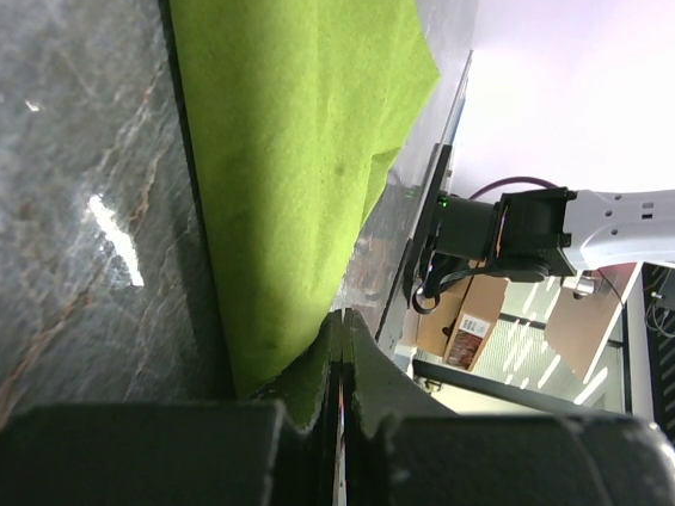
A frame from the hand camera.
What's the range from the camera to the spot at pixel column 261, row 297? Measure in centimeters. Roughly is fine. 9 centimeters
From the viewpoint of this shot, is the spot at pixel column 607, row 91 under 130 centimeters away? Yes
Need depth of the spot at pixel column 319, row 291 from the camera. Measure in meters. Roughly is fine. 0.11 meters
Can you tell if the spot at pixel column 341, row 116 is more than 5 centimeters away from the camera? Yes
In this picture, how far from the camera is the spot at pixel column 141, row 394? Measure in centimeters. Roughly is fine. 7 centimeters
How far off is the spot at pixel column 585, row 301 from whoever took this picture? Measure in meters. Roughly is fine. 1.08 meters
